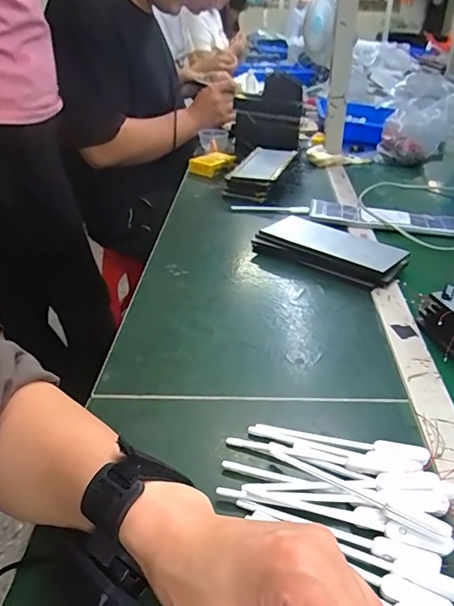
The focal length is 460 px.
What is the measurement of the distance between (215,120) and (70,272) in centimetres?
56.4

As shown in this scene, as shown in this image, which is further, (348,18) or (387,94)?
(387,94)

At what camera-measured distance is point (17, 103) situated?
87.3 centimetres

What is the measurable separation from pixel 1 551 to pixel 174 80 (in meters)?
1.275

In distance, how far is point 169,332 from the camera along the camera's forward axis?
1.708 feet

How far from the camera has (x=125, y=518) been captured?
0.220 m

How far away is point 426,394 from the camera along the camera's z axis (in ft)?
1.348

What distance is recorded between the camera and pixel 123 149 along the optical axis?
120.6 centimetres

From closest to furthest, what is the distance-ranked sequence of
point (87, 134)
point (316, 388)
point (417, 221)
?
point (316, 388), point (417, 221), point (87, 134)

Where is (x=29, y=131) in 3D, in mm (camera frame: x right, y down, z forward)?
(-336, -279, 938)

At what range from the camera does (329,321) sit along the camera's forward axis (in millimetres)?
537

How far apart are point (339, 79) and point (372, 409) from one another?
34.84 inches

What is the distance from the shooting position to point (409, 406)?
15.77 inches

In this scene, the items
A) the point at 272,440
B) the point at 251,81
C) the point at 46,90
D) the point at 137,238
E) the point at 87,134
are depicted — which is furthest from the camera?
the point at 251,81

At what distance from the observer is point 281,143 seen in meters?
1.049

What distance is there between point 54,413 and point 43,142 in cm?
75.9

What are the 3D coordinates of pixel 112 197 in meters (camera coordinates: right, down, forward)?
(-0.287, -0.251, 1.338)

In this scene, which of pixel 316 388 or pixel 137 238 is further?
pixel 137 238

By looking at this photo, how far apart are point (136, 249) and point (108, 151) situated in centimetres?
26.0

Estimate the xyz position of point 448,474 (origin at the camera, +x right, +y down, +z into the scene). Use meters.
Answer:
(0.171, 0.133, 0.316)

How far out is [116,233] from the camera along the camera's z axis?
4.481 ft

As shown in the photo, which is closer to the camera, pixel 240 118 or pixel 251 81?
pixel 240 118

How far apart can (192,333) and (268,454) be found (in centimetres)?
19.6
